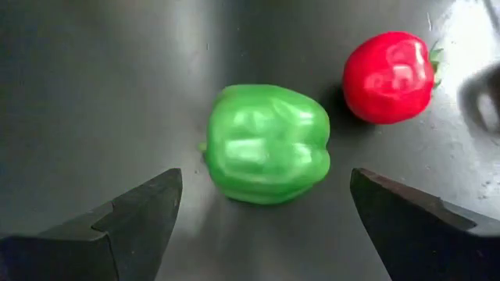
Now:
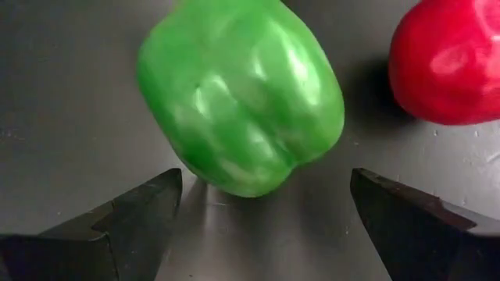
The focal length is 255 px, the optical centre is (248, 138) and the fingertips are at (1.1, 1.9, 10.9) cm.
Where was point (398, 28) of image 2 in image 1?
[346, 64]
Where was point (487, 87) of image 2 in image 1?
[396, 96]
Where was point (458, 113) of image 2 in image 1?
[385, 114]
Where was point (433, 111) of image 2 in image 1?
[371, 113]
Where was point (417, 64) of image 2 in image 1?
[358, 86]
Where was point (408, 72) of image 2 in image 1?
[354, 91]
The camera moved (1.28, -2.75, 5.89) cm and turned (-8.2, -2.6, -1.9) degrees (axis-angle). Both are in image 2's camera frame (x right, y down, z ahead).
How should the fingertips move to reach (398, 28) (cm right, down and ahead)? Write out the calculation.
Match in image 1: (346, 64)
Lens distortion: small, but the point shifts too little to triangulate reliably
Depth by eye ≈ 12.6 cm
Right of the camera = (x − centre x) × depth ÷ focal length = (398 − 248) × 12.6 ÷ 255 = 7.4 cm
Down from the camera = (y − centre y) × depth ÷ focal length = (28 − 138) × 12.6 ÷ 255 = -5.4 cm
Offset = (right, down, depth) − fingertips = (7.4, -5.4, 12.6) − (1.1, 1.9, 10.9) = (6.3, -7.3, 1.7) cm
If I closed now, would that point be between the fingertips? no
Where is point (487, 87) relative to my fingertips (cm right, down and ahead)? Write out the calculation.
Match in image 1: (396, 96)
Lens distortion: small
Corrected for the turn = (396, 96) rotated by (8.2, 2.6, 1.9) degrees = (419, 61)
Shift in x = 419 − 487 = -68 px
Pixels from centre = 419 − 248 = 171 px
Depth = (focal length × move right − pixels from centre × move ahead) ÷ shift = (255 × 1.28 − 171 × 5.89) ÷ (-68) = (326.4 − 1007.19) ÷ (-68) = -680.79 ÷ (-68) = 10.0 cm
Right of the camera ≈ 9.5 cm
Down from the camera ≈ -2.1 cm
Offset = (right, down, depth) − fingertips = (9.5, -2.1, 10.0) − (1.1, 1.9, 10.9) = (8.4, -4.0, -0.9) cm
If I closed now, would that point be between the fingertips? no
